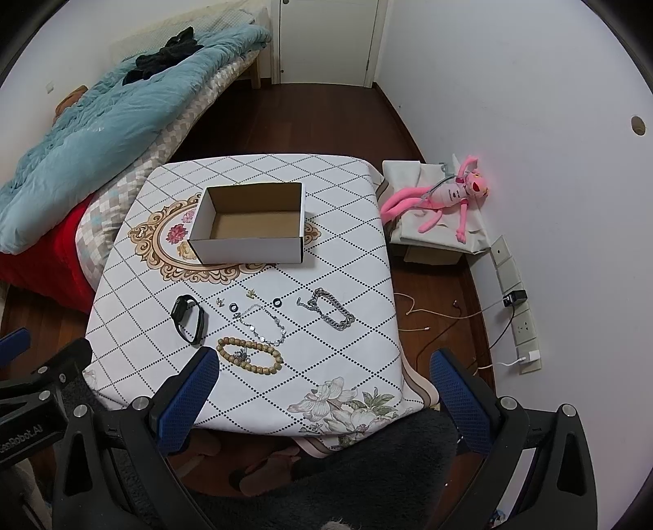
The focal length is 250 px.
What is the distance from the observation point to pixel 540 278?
50.3 centimetres

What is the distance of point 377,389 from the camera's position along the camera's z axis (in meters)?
0.323

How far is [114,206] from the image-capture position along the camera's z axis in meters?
0.442

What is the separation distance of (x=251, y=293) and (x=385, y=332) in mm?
212

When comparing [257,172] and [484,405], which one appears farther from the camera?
[257,172]

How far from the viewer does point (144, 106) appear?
0.464m

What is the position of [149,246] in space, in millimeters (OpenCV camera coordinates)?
(-346, -61, 405)

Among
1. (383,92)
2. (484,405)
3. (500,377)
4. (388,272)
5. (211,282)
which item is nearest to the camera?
(484,405)

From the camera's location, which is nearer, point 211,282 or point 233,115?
point 211,282

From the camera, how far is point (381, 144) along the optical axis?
4.431ft

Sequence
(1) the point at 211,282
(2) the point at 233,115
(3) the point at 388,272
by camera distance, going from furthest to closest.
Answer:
(2) the point at 233,115, (3) the point at 388,272, (1) the point at 211,282

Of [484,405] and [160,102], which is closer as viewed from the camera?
[484,405]

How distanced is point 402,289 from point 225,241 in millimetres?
694

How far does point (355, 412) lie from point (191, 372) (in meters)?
0.284

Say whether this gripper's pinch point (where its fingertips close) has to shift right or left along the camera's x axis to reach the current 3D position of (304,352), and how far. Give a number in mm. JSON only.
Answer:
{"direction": "left", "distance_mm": 30}

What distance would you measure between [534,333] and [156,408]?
0.795 meters

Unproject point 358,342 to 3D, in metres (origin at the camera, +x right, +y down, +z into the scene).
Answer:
(0.049, 0.095, 0.354)

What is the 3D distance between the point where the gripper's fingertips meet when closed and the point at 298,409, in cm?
22.7

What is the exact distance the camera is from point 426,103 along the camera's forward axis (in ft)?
3.360

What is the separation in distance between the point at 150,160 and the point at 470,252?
1.065 metres

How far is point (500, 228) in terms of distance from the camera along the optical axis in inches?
26.23

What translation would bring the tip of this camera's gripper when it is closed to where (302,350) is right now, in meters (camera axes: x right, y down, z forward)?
(-0.033, 0.067, 0.215)

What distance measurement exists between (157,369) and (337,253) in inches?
13.85

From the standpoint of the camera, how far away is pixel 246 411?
0.970ft

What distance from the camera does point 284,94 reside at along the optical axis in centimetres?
165.0

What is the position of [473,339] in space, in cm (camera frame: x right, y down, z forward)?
(55.6, 23.6, 80.6)

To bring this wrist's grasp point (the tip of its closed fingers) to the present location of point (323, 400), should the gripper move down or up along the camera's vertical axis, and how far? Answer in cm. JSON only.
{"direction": "down", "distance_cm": 13.1}
